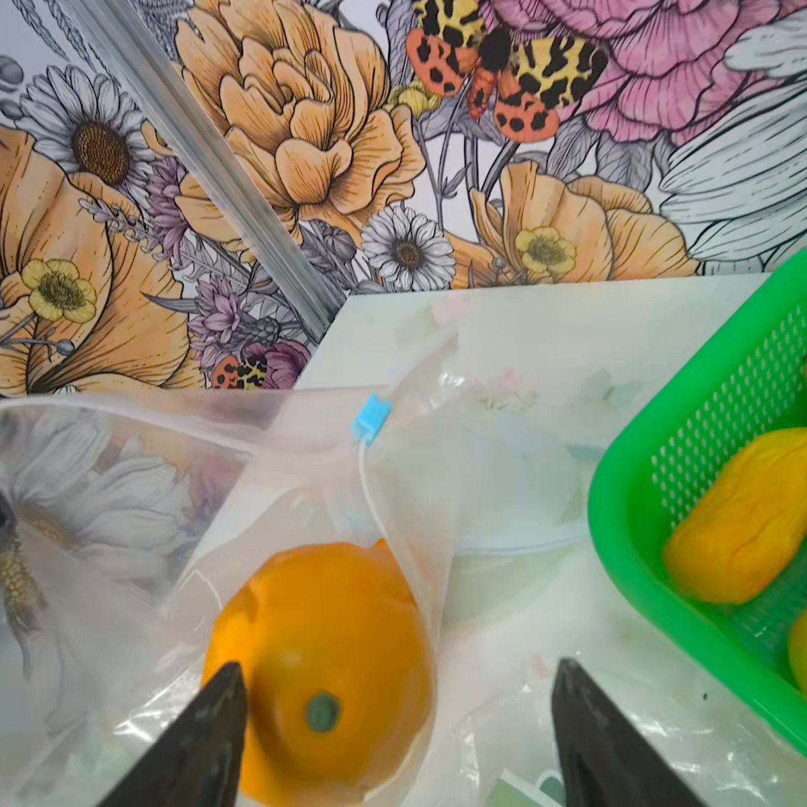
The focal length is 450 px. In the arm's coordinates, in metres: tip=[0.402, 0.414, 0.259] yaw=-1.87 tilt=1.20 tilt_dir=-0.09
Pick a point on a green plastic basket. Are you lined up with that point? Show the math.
Green plastic basket: at (742, 391)
Going straight down, the gripper lands at: (412, 685)
Gap right in the picture ≈ 0.142 m
Gap up in the picture ≈ 0.174 m
Picture right, in the arm's axes = (cos(yaw), sin(yaw)) = (cos(-1.87), sin(-1.87)) = (-0.295, -0.956)
Picture up, in the arm's axes = (-sin(yaw), cos(yaw)) = (0.956, -0.295)
Move = gap right × picture right + gap up × picture up = 0.142 × (-0.295, -0.956) + 0.174 × (0.956, -0.295) = (0.124, -0.187) m
Goal = tip + move = (0.402, 0.414) + (0.124, -0.187) = (0.526, 0.227) m
Length of the move = √(0.124² + (-0.187)²) = 0.224 m
Lined up (within 0.02 m)? 0.224 ≥ 0.02, so no
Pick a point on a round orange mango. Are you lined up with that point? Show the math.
Round orange mango: at (323, 670)
Going straight down, the gripper lands at: (412, 685)
Gap right in the picture ≈ -0.014 m
Gap up in the picture ≈ 0.001 m
Picture right, in the arm's axes = (cos(yaw), sin(yaw)) = (cos(-1.87), sin(-1.87)) = (-0.295, -0.956)
Picture up, in the arm's axes = (-sin(yaw), cos(yaw)) = (0.956, -0.295)
Move = gap right × picture right + gap up × picture up = -0.014 × (-0.295, -0.956) + 0.001 × (0.956, -0.295) = (0.005, 0.013) m
Goal = tip + move = (0.402, 0.414) + (0.005, 0.013) = (0.407, 0.427) m
Length of the move = √(0.005² + 0.013²) = 0.014 m
Lined up (within 0.02 m)? 0.014 < 0.02, so yes
